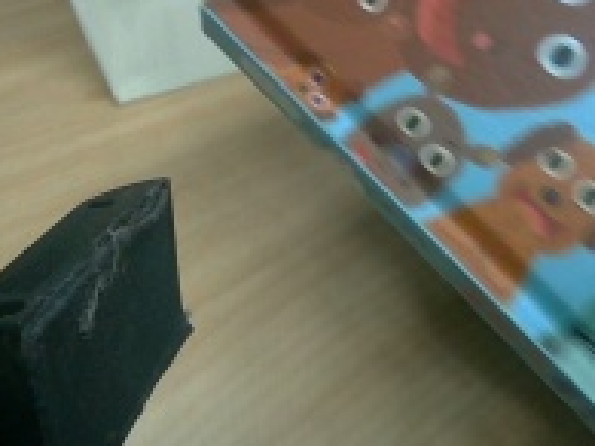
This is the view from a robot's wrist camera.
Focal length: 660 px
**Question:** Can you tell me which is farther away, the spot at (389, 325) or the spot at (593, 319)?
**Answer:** the spot at (389, 325)

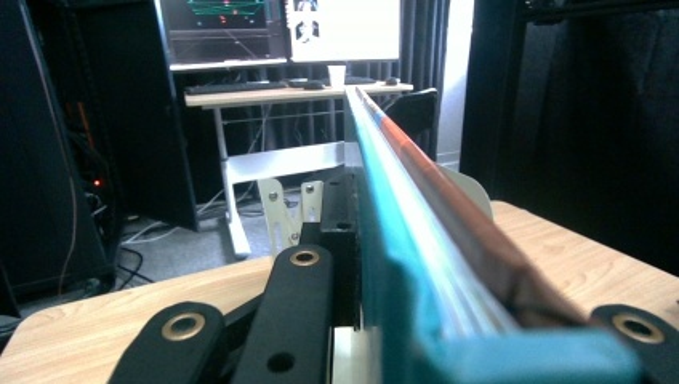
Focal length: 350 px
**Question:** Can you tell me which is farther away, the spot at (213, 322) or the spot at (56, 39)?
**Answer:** the spot at (56, 39)

